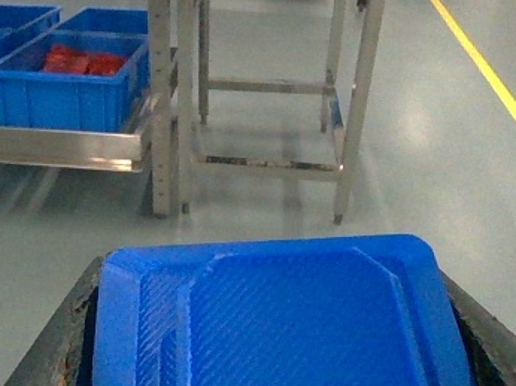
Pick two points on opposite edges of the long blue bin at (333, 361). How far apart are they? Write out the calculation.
Real size ~ 4.5 cm
Endpoints: (94, 361), (467, 361)
Size in the image = 467 - 94 = 373 px
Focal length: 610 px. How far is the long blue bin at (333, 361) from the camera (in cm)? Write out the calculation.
Depth = focal length * real size / size in the image = 610 * 4.5 / 373 = 7.4 cm
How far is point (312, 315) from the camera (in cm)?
7.1
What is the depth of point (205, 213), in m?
1.868
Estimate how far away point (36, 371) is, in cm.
6.9
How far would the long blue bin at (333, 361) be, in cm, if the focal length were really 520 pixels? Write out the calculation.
Depth = focal length * real size / size in the image = 520 * 4.5 / 373 = 6.3 cm
